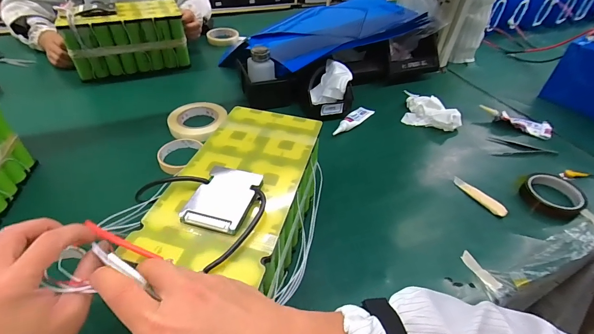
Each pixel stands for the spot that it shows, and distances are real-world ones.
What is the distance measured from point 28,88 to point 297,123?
0.767m

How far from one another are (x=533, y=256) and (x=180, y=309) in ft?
1.654

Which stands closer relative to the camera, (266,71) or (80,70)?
(266,71)

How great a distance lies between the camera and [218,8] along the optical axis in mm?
2504

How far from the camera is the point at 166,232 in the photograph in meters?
0.309

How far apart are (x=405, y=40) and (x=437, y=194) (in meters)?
0.487

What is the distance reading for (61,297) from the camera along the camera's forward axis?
257 mm

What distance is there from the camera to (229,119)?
456 millimetres

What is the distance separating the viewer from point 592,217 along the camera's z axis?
51.2 centimetres

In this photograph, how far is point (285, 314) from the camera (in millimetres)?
228

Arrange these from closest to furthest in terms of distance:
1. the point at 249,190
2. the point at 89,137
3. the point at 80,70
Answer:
the point at 249,190, the point at 89,137, the point at 80,70

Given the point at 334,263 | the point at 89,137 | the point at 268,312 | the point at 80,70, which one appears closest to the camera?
the point at 268,312

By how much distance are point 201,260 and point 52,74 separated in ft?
2.871

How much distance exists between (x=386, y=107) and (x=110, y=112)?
2.166 ft

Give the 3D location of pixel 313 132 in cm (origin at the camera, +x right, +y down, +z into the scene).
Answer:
(2.2, -4.8, 43.7)

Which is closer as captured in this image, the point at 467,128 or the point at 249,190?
the point at 249,190

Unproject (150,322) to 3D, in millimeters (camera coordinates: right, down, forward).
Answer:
(-91, 96, 195)

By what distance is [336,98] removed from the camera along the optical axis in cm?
70.3

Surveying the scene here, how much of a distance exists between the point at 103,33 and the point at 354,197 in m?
0.691

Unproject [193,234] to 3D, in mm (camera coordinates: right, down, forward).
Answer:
(-101, 66, 306)

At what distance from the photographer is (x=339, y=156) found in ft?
1.953

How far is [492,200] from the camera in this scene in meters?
0.525

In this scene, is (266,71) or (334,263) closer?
(334,263)
